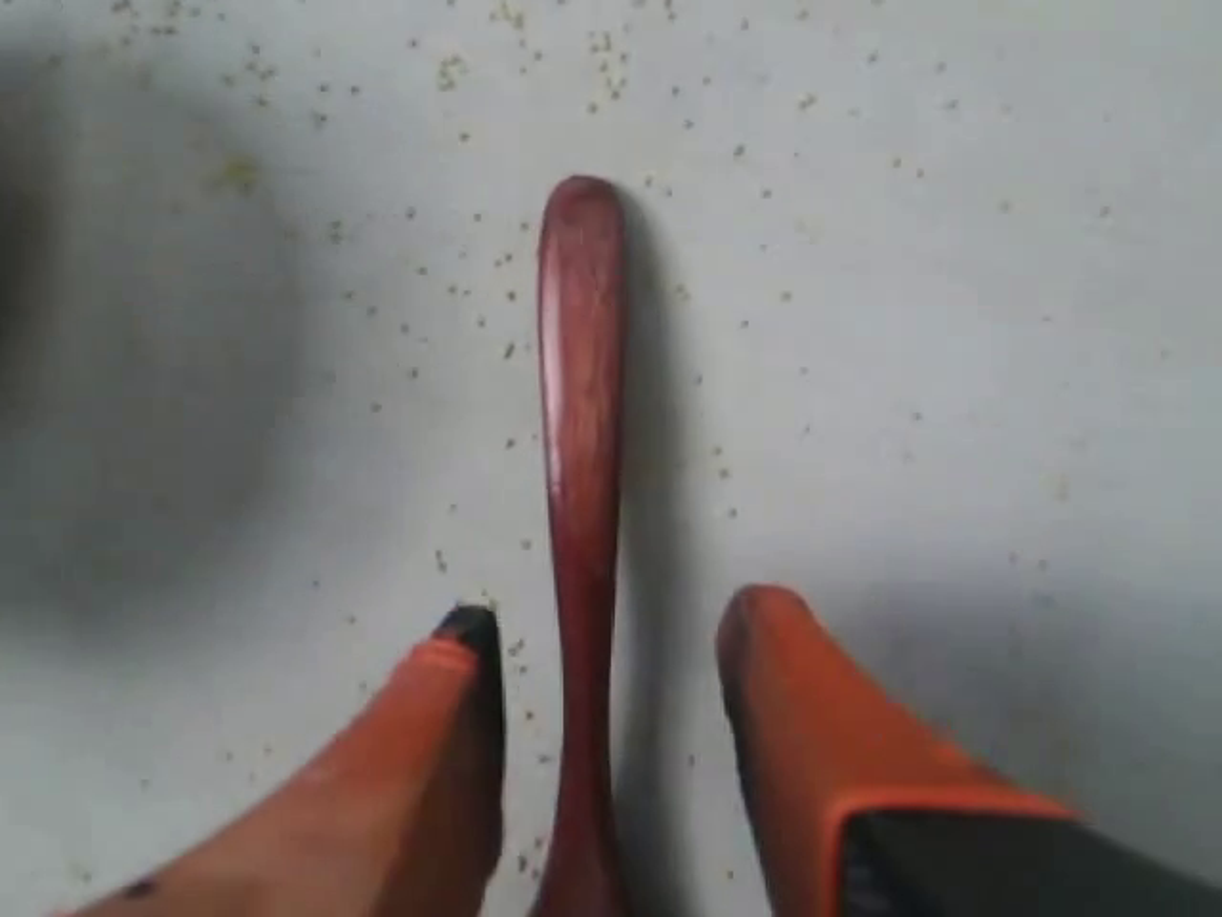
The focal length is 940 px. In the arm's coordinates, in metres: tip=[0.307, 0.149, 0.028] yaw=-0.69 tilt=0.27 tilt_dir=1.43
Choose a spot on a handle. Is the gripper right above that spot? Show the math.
Handle: pixel (579, 478)
Going straight down, the gripper lands at: (647, 586)
Error right in the image ≈ -0.010 m
Error up in the image ≈ 0.020 m
Image right, in the arm's axes = (cos(yaw), sin(yaw)) = (cos(-0.69), sin(-0.69)) = (0.771, -0.637)
Image up, in the arm's axes = (-sin(yaw), cos(yaw)) = (0.637, 0.771)
Move = error right · image right + error up · image up = -0.010 · (0.771, -0.637) + 0.020 · (0.637, 0.771) = (0.005, 0.022) m
New position = tip + move = (0.307, 0.149) + (0.005, 0.022) = (0.312, 0.171) m
Distance to move = √(0.005² + 0.022²) = 0.023 m
Lined up (within 0.02 m)? 0.023 ≥ 0.02, so no
